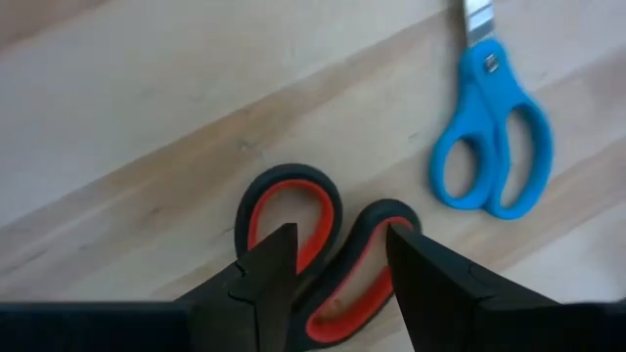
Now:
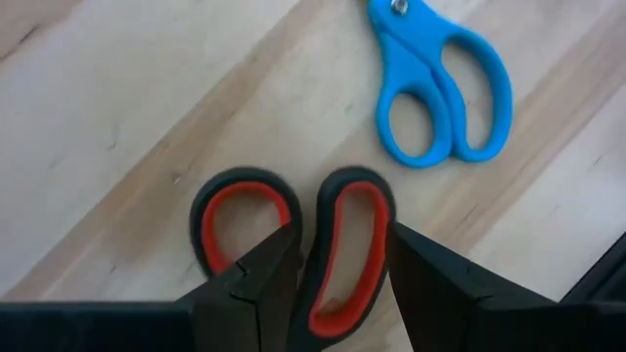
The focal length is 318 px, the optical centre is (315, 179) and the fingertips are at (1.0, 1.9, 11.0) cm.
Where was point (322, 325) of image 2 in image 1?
[318, 330]
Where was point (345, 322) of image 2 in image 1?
[342, 330]
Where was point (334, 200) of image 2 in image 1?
[372, 227]
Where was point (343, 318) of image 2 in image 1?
[341, 326]
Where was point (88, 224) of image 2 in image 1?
[147, 163]
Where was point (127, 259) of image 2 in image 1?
[170, 207]
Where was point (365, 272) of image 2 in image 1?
[374, 287]
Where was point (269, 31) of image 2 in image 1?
[373, 45]
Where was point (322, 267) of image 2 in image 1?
[344, 273]
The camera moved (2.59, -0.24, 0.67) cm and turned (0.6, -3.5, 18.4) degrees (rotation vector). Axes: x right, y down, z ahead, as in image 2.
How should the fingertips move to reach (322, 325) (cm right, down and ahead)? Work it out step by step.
Same point in image 1: (318, 330)
Lens distortion: small
Without the rotation = (318, 330) rotated by (-0.6, 3.5, -18.4) degrees = (386, 323)
Parallax in x = 386 - 322 = 64 px
Pixels from centre = 386 - 315 = 71 px
Depth = (focal length * move right - pixels from centre * move ahead) / parallax = (318 * 2.59 - 71 * 0.67) / 64 = (823.62 - 47.57) / 64 = 776.05 / 64 = 12.1 cm
Right of the camera = (x - centre x) * depth / focal length = (322 - 315) * 12.1 / 318 = 0.3 cm
Down from the camera = (y - centre y) * depth / focal length = (325 - 179) * 12.1 / 318 = 5.6 cm
From the fingertips = (right, down, depth) - fingertips = (0.3, 5.6, 12.1) - (1.0, 1.9, 11.0) = (-0.7, 3.7, 1.1) cm
Between the fingers? no
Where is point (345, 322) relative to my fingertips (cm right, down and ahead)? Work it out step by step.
Same point in image 1: (342, 330)
Lens distortion: small
Without the rotation = (342, 330) rotated by (-0.6, 3.5, -18.4) degrees = (409, 316)
Parallax in x = 409 - 345 = 64 px
Pixels from centre = 409 - 315 = 94 px
Depth = (focal length * move right - pixels from centre * move ahead) / parallax = (318 * 2.59 - 94 * 0.67) / 64 = (823.62 - 62.98) / 64 = 760.64 / 64 = 11.9 cm
Right of the camera = (x - centre x) * depth / focal length = (345 - 315) * 11.9 / 318 = 1.1 cm
Down from the camera = (y - centre y) * depth / focal length = (322 - 179) * 11.9 / 318 = 5.4 cm
From the fingertips = (right, down, depth) - fingertips = (1.1, 5.4, 11.9) - (1.0, 1.9, 11.0) = (0.1, 3.5, 0.9) cm
Between the fingers? no
